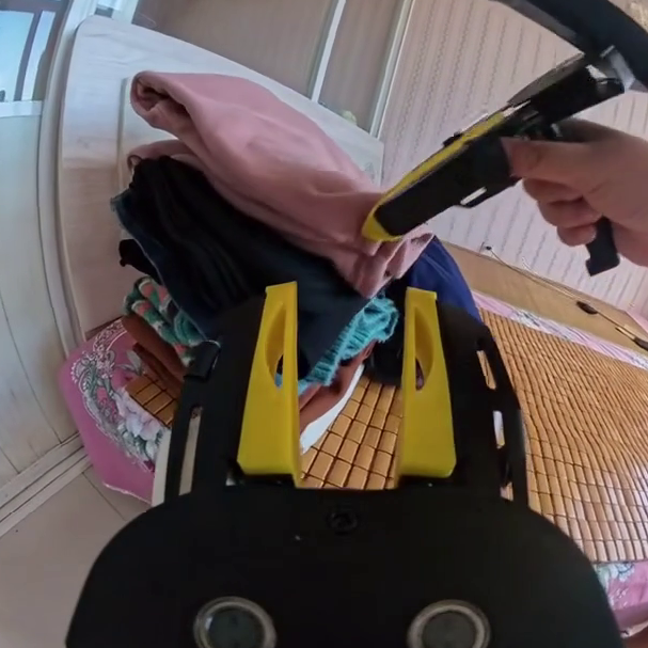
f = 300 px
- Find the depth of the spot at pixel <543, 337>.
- ~0.91 m
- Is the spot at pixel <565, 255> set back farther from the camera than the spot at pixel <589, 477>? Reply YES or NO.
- YES
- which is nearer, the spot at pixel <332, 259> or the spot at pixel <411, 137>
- the spot at pixel <332, 259>
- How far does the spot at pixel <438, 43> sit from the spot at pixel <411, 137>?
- ~0.77 m
